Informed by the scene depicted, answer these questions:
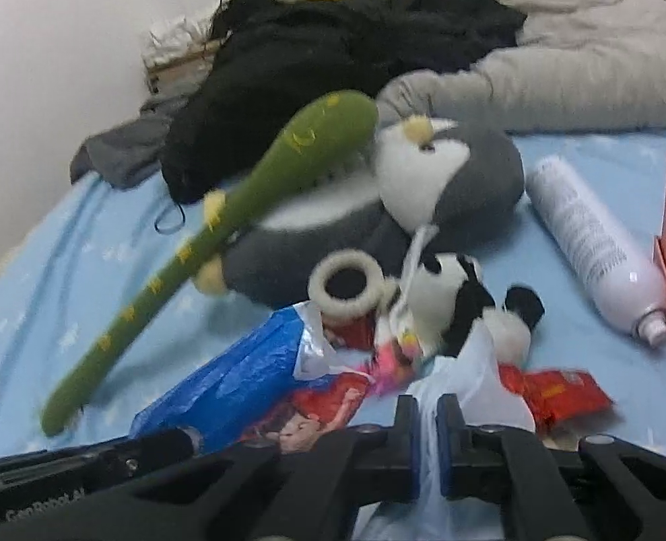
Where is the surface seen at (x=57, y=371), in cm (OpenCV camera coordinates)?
(-31.0, 10.6, 48.6)

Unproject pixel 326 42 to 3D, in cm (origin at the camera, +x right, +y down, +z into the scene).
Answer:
(-1.9, -30.8, 62.8)

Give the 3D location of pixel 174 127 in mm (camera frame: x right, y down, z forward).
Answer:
(-253, -221, 734)

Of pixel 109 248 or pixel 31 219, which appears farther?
pixel 31 219

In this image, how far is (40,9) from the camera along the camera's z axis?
126.8cm

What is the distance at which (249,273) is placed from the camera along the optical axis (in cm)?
42.2

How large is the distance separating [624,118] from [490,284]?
1.087ft

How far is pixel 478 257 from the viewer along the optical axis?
0.447 m

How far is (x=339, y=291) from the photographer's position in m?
0.410

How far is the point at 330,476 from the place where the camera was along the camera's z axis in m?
0.077

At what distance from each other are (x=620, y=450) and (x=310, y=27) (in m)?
0.703

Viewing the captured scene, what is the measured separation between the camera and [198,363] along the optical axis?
0.442 metres

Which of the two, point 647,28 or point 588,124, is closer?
point 588,124

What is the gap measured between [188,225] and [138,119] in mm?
546

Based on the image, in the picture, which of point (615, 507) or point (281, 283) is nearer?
point (615, 507)

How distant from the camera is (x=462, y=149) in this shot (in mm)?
423

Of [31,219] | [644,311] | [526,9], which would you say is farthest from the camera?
[31,219]

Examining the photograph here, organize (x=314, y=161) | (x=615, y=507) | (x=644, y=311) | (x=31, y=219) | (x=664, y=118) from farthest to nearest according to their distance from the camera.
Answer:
1. (x=31, y=219)
2. (x=664, y=118)
3. (x=314, y=161)
4. (x=644, y=311)
5. (x=615, y=507)

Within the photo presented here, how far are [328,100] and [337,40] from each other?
0.819 feet

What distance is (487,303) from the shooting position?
0.348 m

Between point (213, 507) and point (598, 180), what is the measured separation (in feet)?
1.776

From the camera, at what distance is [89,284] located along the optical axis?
0.612 metres

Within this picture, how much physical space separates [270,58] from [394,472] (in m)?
0.639
